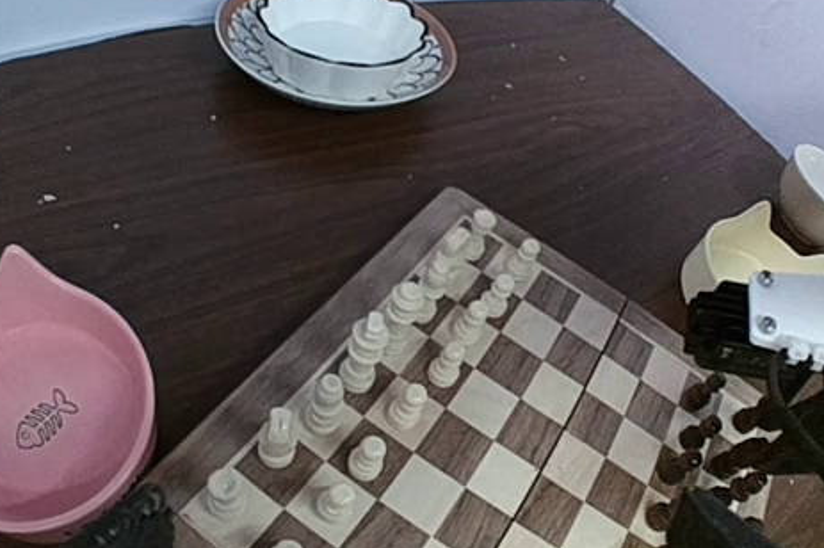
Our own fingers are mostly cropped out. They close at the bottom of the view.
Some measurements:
<question>Am I, at my fingertips, closer than 110 millimeters to the pink cat-eared bowl located at x=27, y=388?</question>
<answer>no</answer>
